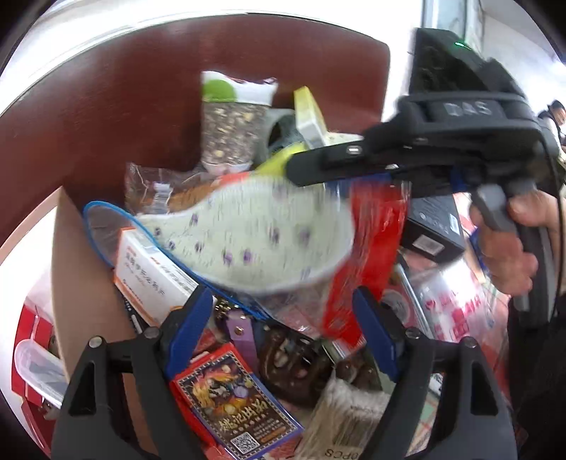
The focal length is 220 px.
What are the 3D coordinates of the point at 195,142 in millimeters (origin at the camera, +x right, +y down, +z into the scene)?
(-115, -110, 242)

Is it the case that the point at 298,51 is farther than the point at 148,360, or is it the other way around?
the point at 298,51

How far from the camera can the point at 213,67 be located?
0.647ft

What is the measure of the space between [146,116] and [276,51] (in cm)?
19.9

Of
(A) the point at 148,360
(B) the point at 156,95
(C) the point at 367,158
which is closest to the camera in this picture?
(A) the point at 148,360

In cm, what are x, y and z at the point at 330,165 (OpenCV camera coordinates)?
(2.0, -2.9, 9.5)

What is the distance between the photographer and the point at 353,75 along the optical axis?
1.118 ft

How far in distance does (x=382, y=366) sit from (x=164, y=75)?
295 mm

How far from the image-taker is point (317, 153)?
99 mm

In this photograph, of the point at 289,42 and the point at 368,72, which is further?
the point at 368,72

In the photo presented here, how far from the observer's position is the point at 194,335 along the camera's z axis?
0.274 ft

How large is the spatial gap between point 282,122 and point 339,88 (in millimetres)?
200

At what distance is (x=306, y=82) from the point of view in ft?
0.97

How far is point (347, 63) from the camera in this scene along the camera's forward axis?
1.036 ft

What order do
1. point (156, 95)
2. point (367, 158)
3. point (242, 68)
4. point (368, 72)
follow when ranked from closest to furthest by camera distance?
1. point (367, 158)
2. point (156, 95)
3. point (242, 68)
4. point (368, 72)

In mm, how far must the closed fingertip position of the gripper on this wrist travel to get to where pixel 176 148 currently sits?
214

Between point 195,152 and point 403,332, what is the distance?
280mm

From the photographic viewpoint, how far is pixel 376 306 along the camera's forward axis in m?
0.09

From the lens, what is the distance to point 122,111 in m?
0.15

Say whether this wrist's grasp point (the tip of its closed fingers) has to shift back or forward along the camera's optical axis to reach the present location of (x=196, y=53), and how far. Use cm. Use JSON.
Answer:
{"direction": "forward", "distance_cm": 4.0}

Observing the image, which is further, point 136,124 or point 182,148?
point 182,148

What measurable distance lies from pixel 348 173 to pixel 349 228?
1.35 inches

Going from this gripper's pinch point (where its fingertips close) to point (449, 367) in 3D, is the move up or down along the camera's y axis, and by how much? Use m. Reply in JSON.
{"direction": "down", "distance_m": 0.019}

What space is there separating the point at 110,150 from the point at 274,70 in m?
0.24

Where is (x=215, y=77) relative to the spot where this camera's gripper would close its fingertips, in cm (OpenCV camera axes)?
(-6.9, -18.4, 3.6)

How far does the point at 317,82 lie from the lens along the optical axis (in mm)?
307

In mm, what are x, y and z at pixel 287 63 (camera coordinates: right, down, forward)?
(3, -249, 258)
